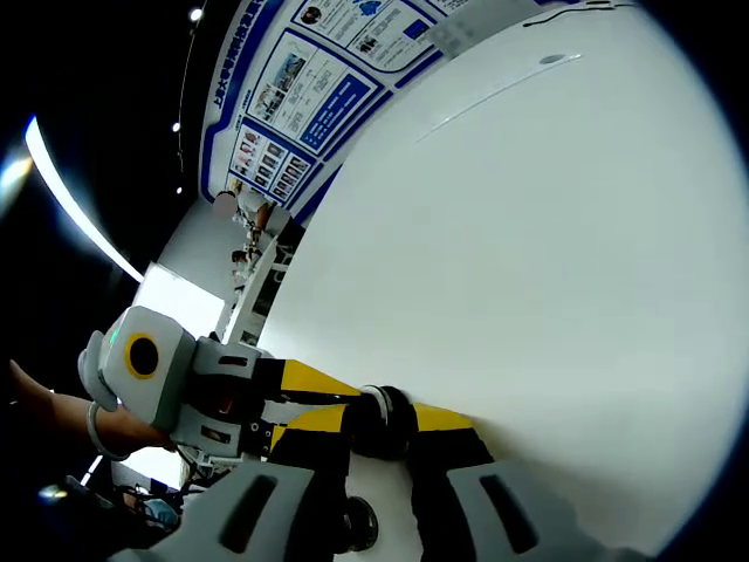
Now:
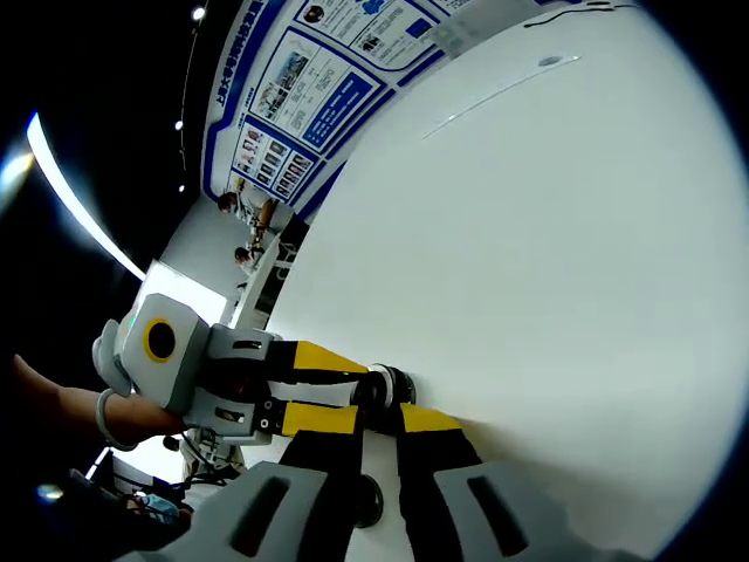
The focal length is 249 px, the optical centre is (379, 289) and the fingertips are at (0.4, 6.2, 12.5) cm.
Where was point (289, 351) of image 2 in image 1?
[276, 371]
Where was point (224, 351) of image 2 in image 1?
[210, 367]
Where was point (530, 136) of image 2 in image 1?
[533, 136]
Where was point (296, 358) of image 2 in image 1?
[284, 379]
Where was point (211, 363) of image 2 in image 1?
[197, 379]
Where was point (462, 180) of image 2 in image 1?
[461, 183]
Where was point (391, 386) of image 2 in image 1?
[385, 410]
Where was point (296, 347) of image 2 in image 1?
[284, 366]
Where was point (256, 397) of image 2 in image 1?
[243, 418]
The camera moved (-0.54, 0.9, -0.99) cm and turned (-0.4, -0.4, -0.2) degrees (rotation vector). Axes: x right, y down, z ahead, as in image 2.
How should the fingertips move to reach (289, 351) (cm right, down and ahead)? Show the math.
Match in image 1: (276, 371)
Lens distortion: too large to triangulate
Depth by eye ~ 14.7 cm
Right of the camera ~ -5.7 cm
Down from the camera ~ 4.0 cm
From the fingertips = (right, down, depth) - fingertips = (-5.7, 4.0, 14.7) - (0.4, 6.2, 12.5) = (-6.1, -2.2, 2.2) cm
Would closing now pinch that exact spot? no
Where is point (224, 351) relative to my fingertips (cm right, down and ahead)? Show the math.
Match in image 1: (210, 367)
Lens distortion: too large to triangulate
Depth by eye ~ 14.6 cm
Right of the camera ~ -10.9 cm
Down from the camera ~ 4.4 cm
From the fingertips = (right, down, depth) - fingertips = (-10.9, 4.4, 14.6) - (0.4, 6.2, 12.5) = (-11.3, -1.8, 2.1) cm
Would closing now pinch that exact spot? no
